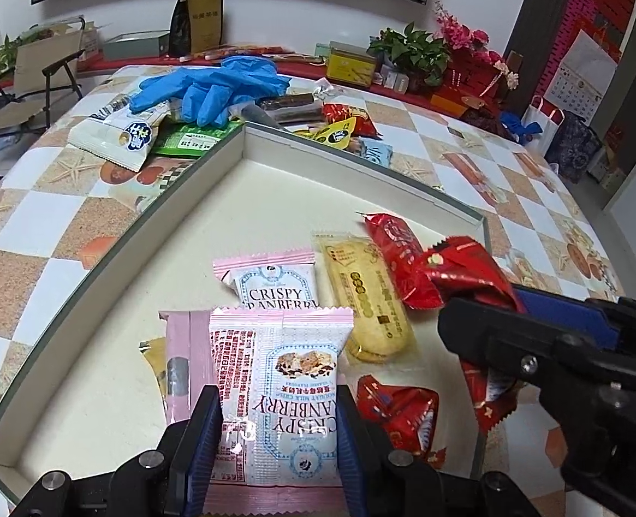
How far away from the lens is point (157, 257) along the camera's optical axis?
7.32 inches

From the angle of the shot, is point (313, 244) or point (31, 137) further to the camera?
point (31, 137)

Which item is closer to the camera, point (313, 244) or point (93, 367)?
point (93, 367)

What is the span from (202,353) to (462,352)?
0.311ft

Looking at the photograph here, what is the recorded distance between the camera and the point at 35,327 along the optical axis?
139mm

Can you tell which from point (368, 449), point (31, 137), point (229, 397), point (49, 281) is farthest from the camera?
point (31, 137)

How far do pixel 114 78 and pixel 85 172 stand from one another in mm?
236

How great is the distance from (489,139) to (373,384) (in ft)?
1.528

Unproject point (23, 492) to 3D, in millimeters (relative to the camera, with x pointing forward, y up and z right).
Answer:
(72, -94, -122)

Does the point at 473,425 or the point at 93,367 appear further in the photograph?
the point at 473,425

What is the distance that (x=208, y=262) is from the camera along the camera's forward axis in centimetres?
19.1

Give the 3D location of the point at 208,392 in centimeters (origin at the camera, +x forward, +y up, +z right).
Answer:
(9.6, -4.2, -3.5)

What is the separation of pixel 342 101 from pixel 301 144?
193 mm

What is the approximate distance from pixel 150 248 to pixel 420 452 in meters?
0.178

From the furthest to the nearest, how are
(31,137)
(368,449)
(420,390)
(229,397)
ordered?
1. (31,137)
2. (420,390)
3. (229,397)
4. (368,449)

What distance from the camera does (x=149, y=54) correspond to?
1.080m

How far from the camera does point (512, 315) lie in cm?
8.5

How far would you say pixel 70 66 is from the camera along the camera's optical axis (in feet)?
2.921

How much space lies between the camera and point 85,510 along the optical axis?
0.152 feet

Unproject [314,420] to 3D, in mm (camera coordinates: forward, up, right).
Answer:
(94, -49, 0)

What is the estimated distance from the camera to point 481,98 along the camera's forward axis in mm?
1222

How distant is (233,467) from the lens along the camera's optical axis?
0.084m

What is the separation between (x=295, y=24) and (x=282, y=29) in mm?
61
